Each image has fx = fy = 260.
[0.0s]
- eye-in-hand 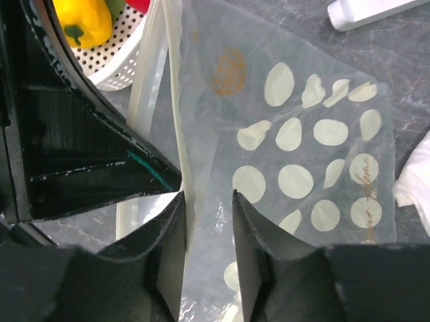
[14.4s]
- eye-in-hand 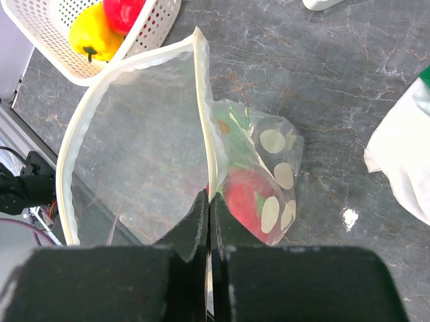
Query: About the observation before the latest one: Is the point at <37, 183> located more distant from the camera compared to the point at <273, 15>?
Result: no
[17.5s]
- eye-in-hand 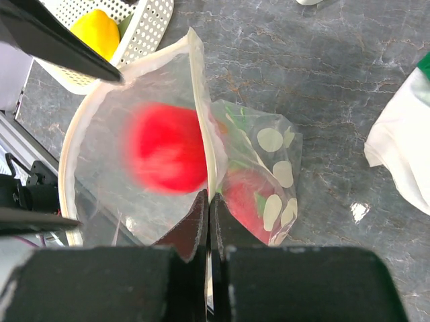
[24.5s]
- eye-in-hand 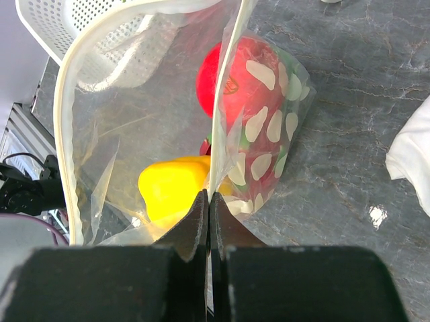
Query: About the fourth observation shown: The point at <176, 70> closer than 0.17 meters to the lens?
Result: no
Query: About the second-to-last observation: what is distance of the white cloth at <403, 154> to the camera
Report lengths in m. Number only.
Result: 0.273
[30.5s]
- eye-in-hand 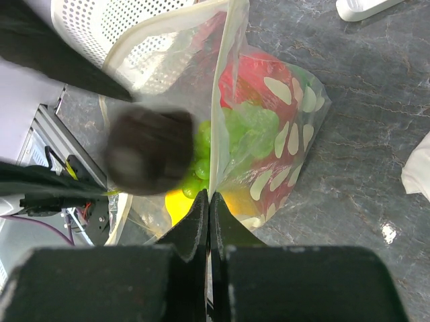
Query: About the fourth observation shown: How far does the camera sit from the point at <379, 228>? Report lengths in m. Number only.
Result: 0.285
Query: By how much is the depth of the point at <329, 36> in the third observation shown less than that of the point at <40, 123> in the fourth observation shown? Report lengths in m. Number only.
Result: 0.298
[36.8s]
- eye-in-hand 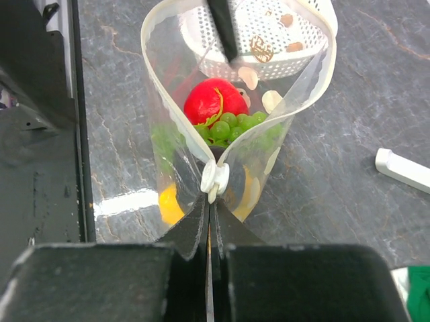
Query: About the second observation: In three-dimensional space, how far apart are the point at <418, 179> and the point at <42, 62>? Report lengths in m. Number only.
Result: 0.692
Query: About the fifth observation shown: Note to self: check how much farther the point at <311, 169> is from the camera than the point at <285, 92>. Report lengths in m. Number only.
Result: 0.124
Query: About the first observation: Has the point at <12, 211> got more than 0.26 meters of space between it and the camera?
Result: no
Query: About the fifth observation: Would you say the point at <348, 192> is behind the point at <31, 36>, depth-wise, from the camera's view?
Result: yes
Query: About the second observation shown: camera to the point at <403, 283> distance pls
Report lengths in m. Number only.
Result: 0.293
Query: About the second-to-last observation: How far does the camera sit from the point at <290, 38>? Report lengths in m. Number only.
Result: 0.359
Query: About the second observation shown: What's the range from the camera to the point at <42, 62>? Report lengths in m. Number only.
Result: 0.561
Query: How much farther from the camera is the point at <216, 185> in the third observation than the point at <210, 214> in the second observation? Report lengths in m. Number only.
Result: 0.022
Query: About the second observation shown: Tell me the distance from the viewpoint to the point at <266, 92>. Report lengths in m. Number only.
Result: 0.360
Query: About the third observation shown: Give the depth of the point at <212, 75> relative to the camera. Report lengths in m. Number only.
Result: 0.389
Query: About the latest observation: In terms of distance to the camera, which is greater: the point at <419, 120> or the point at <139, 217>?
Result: point at <419, 120>
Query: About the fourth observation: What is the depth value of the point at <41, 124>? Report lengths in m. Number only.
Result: 0.613
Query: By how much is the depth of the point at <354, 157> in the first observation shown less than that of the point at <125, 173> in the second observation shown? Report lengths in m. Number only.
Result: 0.166
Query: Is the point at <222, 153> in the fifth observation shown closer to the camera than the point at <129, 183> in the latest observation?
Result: yes
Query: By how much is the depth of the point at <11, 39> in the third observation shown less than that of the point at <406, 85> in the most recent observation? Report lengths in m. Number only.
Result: 0.333
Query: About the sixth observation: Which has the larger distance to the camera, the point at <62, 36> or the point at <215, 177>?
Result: point at <62, 36>
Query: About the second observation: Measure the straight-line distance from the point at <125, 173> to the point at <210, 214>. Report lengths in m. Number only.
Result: 0.381
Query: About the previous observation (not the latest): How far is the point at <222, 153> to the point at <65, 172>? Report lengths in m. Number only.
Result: 0.589
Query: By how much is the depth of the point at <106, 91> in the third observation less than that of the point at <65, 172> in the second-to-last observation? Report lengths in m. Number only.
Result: 0.429
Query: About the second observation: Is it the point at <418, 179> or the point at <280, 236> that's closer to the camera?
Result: point at <418, 179>
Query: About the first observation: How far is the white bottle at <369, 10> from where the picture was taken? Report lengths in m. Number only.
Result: 0.285
